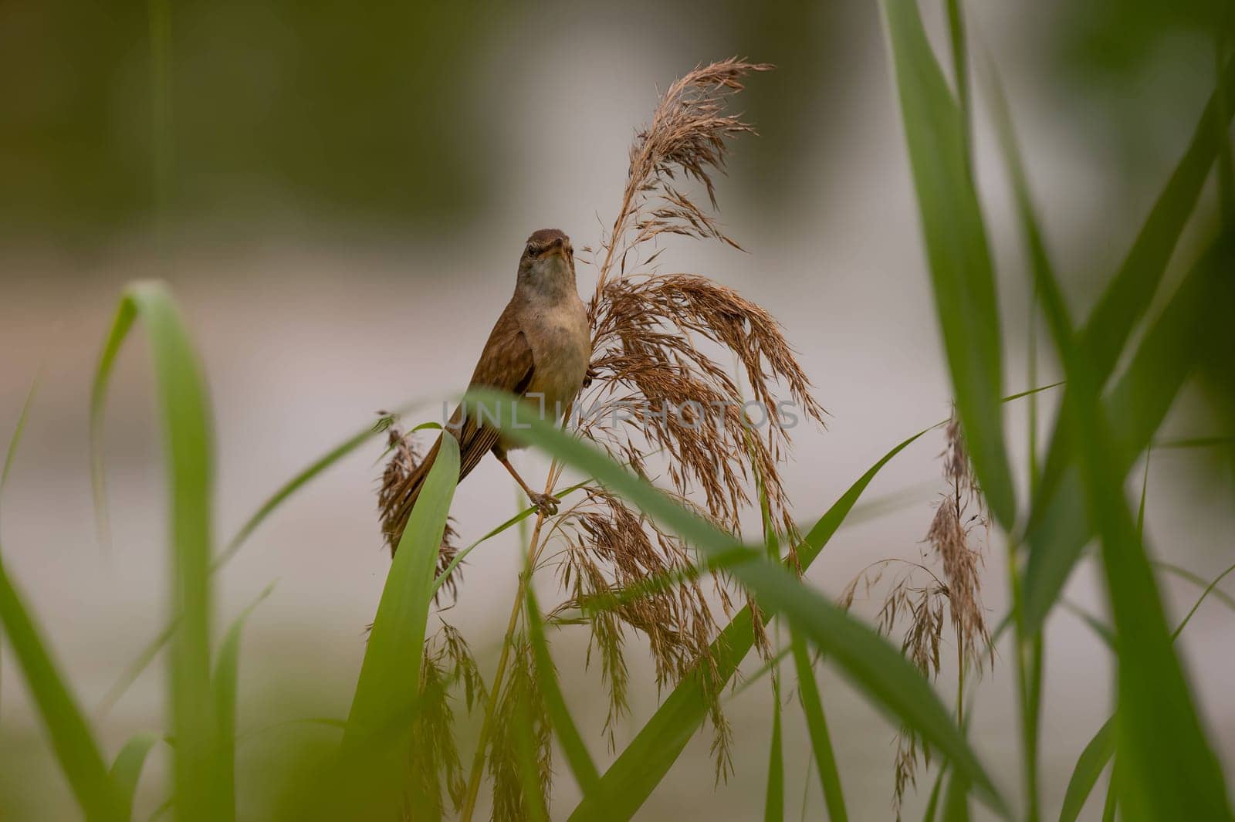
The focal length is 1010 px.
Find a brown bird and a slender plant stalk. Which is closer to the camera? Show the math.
Brown bird: at (518, 369), depth ≈ 49.6 cm
Slender plant stalk: at (504, 654), depth ≈ 41.4 cm
Depths: 41.4 < 49.6
Closer: slender plant stalk
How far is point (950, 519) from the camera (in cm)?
37.1
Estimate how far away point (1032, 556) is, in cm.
22.6
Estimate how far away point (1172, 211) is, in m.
0.23
